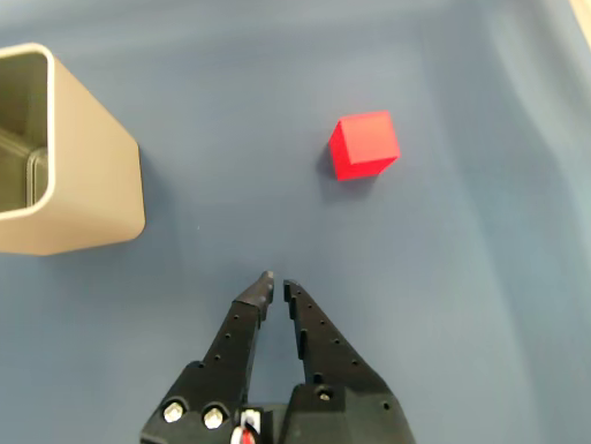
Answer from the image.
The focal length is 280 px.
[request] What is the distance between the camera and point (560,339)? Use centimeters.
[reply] That's 18.3 cm.
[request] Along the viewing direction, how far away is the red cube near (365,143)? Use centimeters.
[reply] Around 16.3 cm.
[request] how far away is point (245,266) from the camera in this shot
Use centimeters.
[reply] 17.2 cm.
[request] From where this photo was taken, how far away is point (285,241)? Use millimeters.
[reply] Its depth is about 177 mm.
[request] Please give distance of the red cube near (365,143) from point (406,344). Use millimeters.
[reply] It comes to 118 mm.
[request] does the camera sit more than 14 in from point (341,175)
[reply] No.
